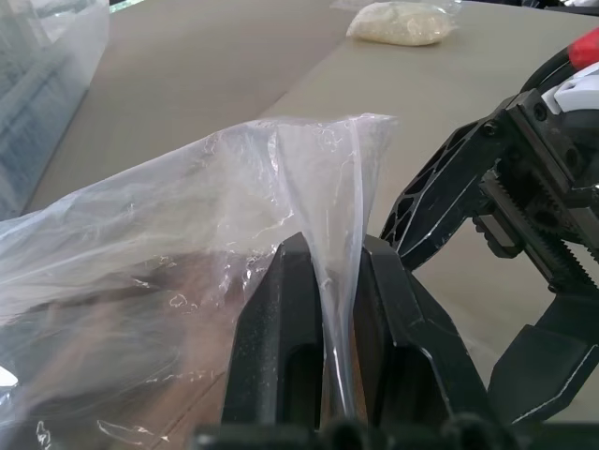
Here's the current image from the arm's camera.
the spot at pixel (531, 417) camera distance = 0.108 m.
distance from camera to the spot at pixel (556, 151) = 0.118 m.
viewer distance to the spot at pixel (477, 189) = 0.117 m.
